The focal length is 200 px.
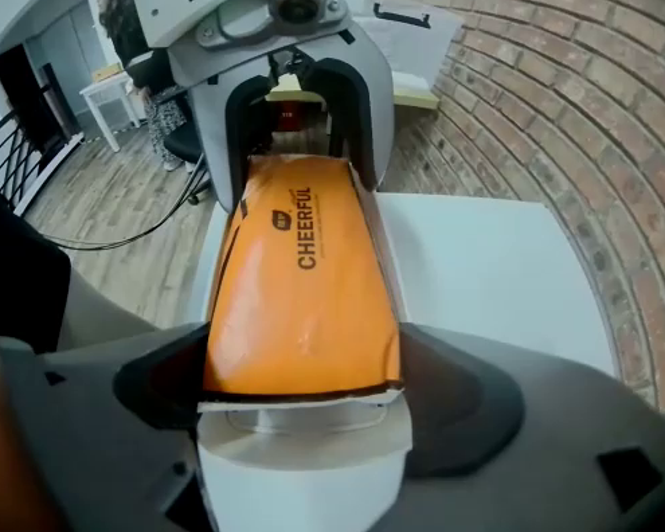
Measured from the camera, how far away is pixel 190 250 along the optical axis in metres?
0.97

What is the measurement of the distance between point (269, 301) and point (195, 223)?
1.28 metres

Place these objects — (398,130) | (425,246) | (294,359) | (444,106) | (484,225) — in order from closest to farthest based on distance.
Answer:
(294,359) → (425,246) → (484,225) → (444,106) → (398,130)

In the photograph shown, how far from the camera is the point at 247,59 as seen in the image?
6.5 centimetres

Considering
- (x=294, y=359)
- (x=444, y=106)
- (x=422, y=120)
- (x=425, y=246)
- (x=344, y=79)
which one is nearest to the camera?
(x=294, y=359)

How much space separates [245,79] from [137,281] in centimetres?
127.5

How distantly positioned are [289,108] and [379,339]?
76.89 inches

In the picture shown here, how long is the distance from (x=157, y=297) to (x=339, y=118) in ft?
3.83

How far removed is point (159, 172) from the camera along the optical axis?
1179mm

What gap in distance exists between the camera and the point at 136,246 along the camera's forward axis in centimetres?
90.5

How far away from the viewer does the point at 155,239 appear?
0.95 metres

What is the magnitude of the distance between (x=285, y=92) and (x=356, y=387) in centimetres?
71.7

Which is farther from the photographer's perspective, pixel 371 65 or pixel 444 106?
pixel 444 106

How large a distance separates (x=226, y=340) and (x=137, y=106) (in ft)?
9.92

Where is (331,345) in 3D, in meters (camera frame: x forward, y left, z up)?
(0.071, 0.000, -0.028)

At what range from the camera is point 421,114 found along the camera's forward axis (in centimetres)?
66.2

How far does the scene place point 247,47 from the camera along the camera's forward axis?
6.1 cm

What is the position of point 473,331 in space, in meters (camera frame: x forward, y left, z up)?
(0.187, -0.141, -0.069)

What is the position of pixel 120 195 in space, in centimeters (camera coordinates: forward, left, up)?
(102.8, 165.3, 48.4)

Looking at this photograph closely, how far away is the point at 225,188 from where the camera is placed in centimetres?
10.5

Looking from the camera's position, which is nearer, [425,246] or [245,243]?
[245,243]

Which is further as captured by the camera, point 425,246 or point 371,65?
point 425,246

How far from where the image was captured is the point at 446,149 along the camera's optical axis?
598mm
